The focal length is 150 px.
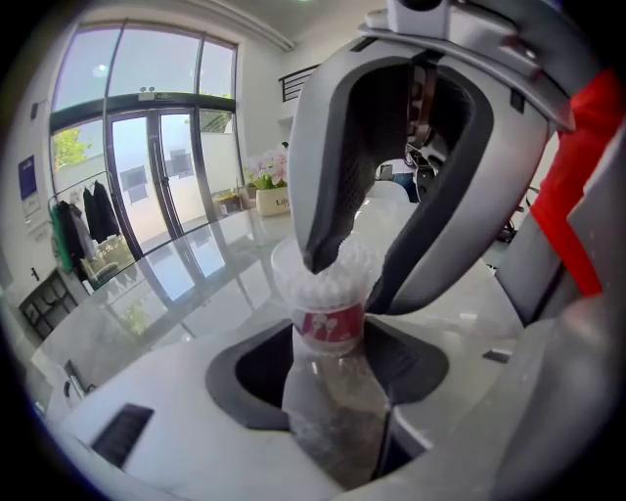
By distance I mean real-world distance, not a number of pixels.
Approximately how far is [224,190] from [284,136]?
2.141 metres

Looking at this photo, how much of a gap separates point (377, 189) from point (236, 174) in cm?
311.3

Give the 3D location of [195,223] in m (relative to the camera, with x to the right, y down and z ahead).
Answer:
(-2.240, -0.428, 2.169)

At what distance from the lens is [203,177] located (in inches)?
82.46

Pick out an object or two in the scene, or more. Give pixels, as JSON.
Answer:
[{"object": "clear lid", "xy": [329, 277]}, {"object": "clear cotton swab container", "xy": [328, 327]}]

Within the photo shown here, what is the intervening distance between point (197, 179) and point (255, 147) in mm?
1420

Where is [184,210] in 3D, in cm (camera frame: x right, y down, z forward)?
(-230.5, -62.2, 195.2)

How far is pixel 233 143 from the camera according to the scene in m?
2.402

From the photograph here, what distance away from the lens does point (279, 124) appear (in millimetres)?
3003

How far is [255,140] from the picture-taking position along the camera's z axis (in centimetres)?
263.2

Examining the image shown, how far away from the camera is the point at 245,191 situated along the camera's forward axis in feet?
8.368

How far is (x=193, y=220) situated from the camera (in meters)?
2.139

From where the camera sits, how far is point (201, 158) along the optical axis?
6.324 ft

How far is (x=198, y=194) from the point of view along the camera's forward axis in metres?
2.098
